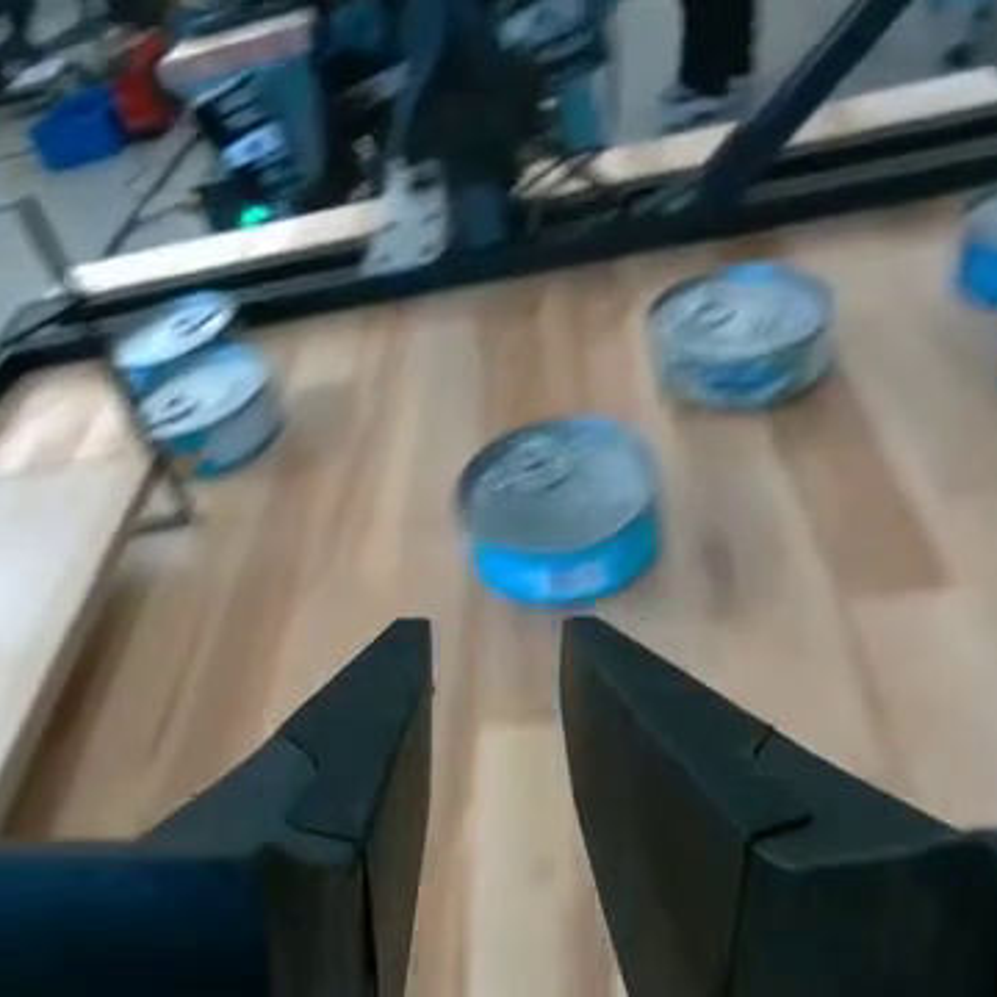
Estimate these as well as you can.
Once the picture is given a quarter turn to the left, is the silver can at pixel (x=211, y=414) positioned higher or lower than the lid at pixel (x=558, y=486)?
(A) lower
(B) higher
A
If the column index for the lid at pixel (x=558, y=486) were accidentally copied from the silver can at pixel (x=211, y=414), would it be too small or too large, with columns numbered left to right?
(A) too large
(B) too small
B
